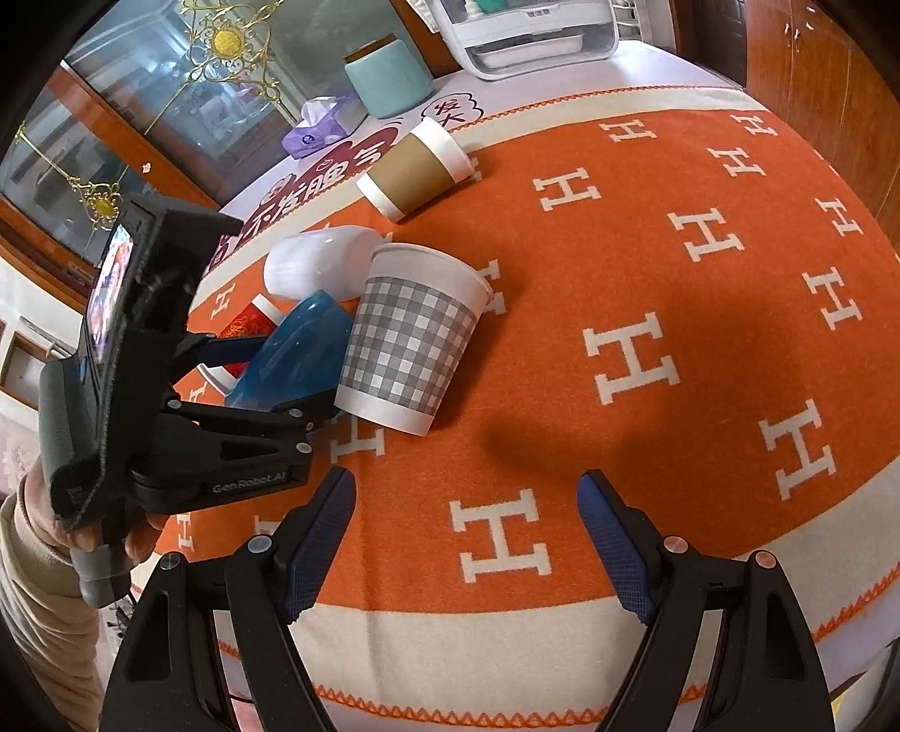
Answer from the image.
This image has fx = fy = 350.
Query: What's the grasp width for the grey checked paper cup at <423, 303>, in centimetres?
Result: Probably around 6.1 cm.
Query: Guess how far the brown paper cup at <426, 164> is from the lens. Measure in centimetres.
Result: Around 23.8 cm.
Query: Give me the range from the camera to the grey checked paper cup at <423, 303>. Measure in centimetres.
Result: Close to 16.6 cm.
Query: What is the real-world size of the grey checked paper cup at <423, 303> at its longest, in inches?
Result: That's around 3.6 in.
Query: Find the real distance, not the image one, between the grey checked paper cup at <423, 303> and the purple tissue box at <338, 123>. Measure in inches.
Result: Looks like 20.5 in.
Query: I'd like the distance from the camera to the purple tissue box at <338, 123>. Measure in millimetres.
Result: It's 429 mm away.
